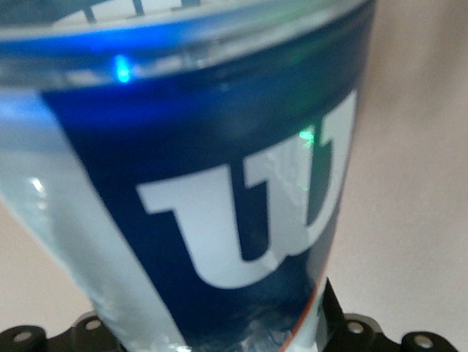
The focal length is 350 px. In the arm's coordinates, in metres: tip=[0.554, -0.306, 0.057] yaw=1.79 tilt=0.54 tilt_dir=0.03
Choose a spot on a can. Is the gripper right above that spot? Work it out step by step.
Can: at (209, 176)
Where the gripper would land: (250, 212)
Error right in the image ~ -0.003 m
Error up in the image ~ 0.079 m
Image right, in the arm's axes = (cos(yaw), sin(yaw)) = (cos(1.79), sin(1.79)) = (-0.217, 0.976)
Image up, in the arm's axes = (-sin(yaw), cos(yaw)) = (-0.976, -0.217)
Move = error right * image right + error up * image up = -0.003 * (-0.217, 0.976) + 0.079 * (-0.976, -0.217) = (-0.076, -0.020) m
New position = tip + move = (0.554, -0.306) + (-0.076, -0.020) = (0.478, -0.326) m
Length of the move = sqrt((-0.076)**2 + (-0.020)**2) = 0.079 m
Lined up (within 0.02 m)? 0.079 >= 0.02, so no
